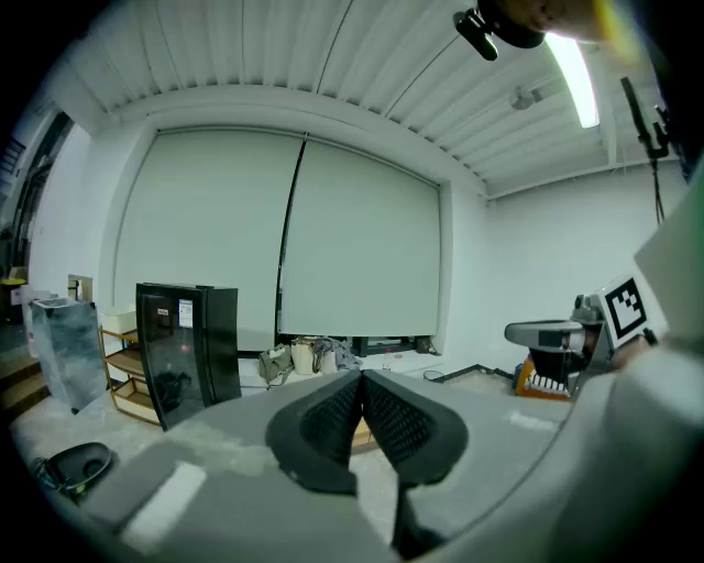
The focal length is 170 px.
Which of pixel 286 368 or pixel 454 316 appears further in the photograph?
pixel 454 316

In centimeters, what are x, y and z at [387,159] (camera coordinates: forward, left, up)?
(167.3, -34.8, 145.9)

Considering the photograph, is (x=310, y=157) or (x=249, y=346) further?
(x=310, y=157)

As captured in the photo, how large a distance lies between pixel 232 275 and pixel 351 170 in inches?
58.80

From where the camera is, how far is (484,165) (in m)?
1.673

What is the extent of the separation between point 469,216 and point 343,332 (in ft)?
7.230

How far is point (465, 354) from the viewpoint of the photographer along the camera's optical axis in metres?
1.943

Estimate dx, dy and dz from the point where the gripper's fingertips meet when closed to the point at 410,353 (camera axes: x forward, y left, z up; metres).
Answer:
(1.781, -0.640, -0.823)

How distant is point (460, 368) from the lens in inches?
74.33

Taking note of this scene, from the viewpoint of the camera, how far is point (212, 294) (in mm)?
547

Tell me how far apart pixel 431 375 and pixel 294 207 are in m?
2.200

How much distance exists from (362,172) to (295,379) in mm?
2030

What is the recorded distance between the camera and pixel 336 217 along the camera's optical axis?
1.486m

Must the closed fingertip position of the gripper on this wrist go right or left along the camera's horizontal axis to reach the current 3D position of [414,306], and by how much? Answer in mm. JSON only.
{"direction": "right", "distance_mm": 630}

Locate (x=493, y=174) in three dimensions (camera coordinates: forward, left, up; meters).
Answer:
(1.776, -2.015, 1.624)

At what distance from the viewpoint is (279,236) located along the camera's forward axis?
1.266m

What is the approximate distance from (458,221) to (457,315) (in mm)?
1178

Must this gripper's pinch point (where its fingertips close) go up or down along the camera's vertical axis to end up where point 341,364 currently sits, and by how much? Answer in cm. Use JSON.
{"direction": "down", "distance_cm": 61.7}

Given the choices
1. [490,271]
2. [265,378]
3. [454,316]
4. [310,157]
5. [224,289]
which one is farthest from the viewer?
[490,271]

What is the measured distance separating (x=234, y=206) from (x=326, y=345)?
53.74 inches

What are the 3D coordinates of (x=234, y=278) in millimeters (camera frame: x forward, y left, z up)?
(1126, 977, 31)

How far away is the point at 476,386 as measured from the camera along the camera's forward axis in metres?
1.633

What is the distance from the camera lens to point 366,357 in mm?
1636

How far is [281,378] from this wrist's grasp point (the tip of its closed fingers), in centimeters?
127.9

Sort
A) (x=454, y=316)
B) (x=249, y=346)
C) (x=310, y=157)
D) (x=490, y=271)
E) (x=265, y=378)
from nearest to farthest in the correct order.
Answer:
(x=265, y=378) < (x=249, y=346) < (x=310, y=157) < (x=454, y=316) < (x=490, y=271)

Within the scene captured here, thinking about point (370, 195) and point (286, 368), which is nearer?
point (286, 368)

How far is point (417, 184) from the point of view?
1.819 metres
